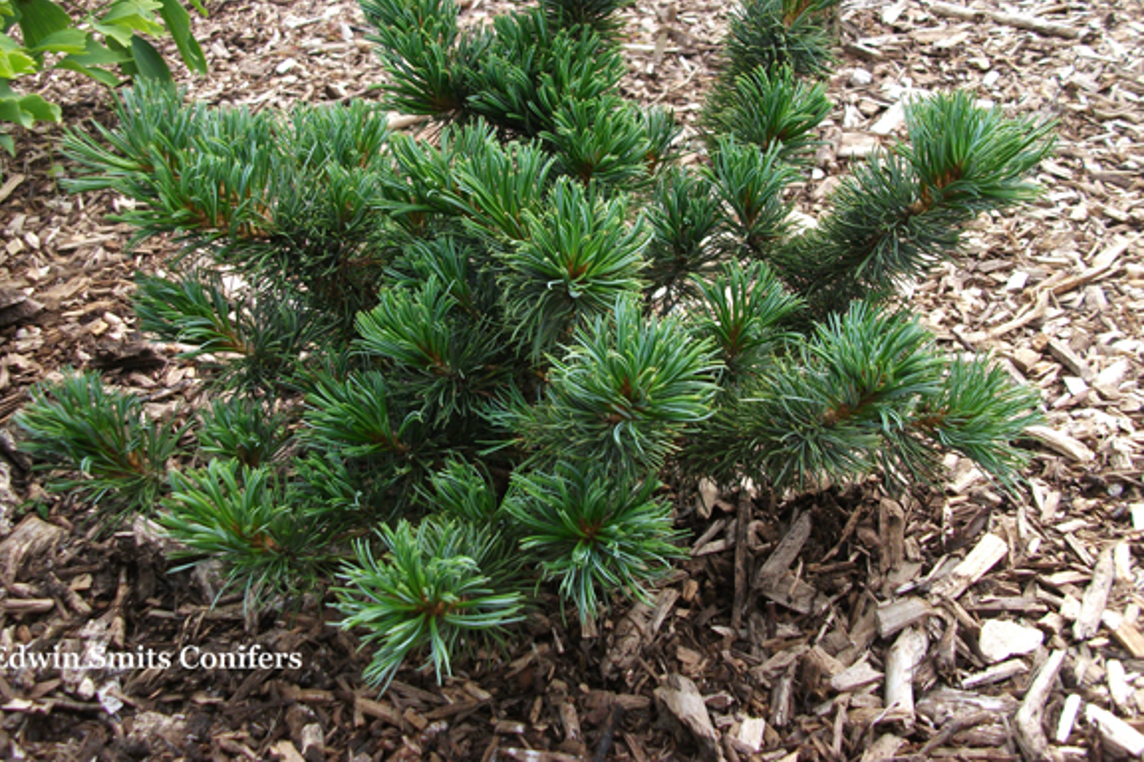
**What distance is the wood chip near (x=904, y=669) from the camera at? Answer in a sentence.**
In this image, the depth of the wood chip near (x=904, y=669) is roughly 803 millimetres.

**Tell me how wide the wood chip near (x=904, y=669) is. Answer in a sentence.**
Side to side, the width of the wood chip near (x=904, y=669) is about 19 millimetres.

